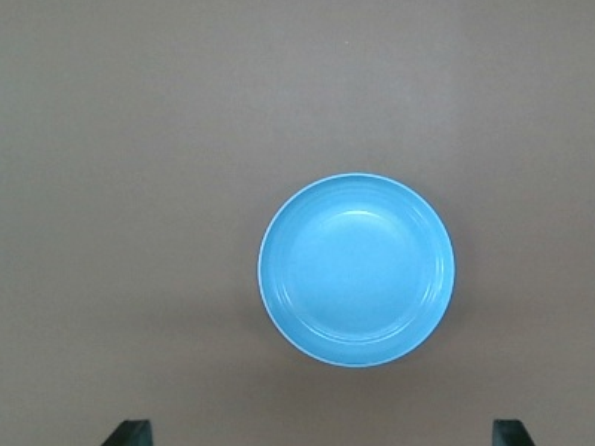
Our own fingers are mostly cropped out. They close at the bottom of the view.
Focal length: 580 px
To line the gripper up with the blue plate @ (356,269), it needs to move 0.5cm to the right.
Only counting the approach direction, the blue plate @ (356,269) is forward of the fingertip plane by 43.2cm.
